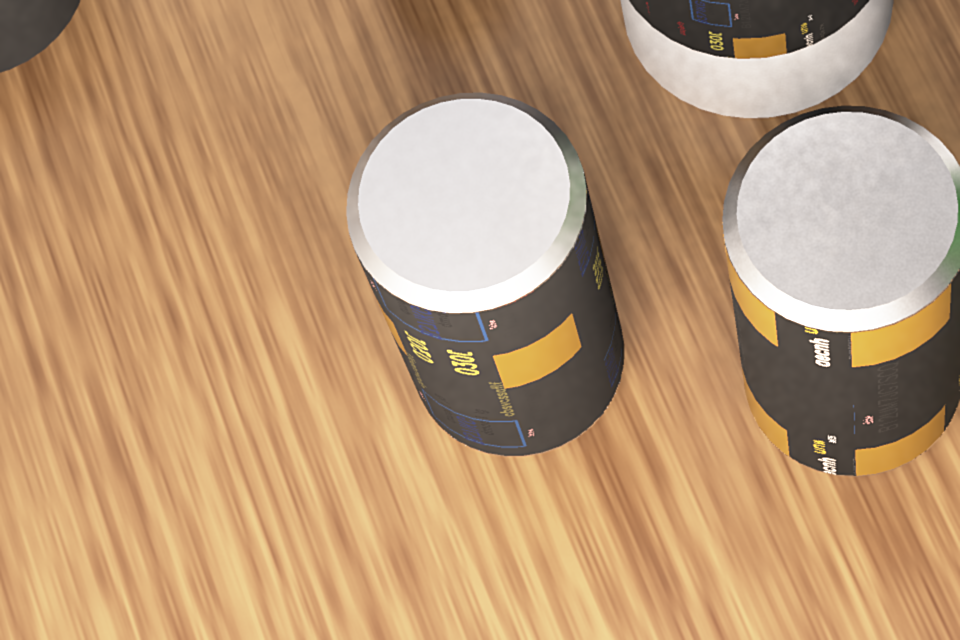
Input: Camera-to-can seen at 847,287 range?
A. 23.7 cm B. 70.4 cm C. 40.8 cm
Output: B.
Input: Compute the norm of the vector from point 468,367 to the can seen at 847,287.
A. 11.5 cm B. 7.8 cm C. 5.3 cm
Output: A.
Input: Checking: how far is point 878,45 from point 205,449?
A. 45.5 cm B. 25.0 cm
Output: B.
